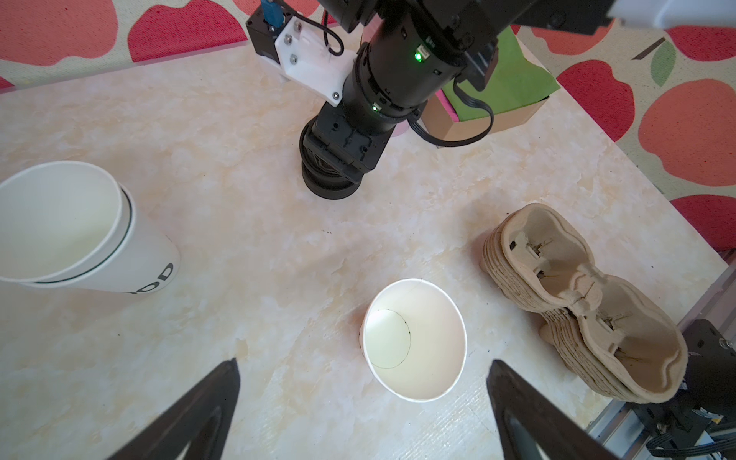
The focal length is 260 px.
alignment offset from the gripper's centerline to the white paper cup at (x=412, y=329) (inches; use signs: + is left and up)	(-2.3, -6.1)
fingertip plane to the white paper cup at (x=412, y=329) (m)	0.160
